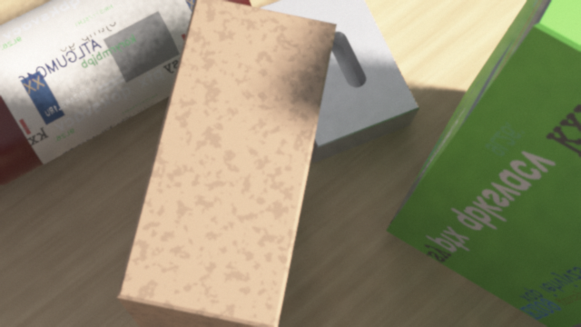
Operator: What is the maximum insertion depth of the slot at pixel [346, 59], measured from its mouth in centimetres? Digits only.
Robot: 1.1
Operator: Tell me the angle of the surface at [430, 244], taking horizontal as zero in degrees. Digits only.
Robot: 90
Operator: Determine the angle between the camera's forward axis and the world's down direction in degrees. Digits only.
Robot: 19
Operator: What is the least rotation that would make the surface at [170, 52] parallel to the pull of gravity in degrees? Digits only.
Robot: 39
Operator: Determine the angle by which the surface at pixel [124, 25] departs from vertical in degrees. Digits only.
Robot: 75
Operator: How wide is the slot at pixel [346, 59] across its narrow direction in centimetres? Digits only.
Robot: 0.8
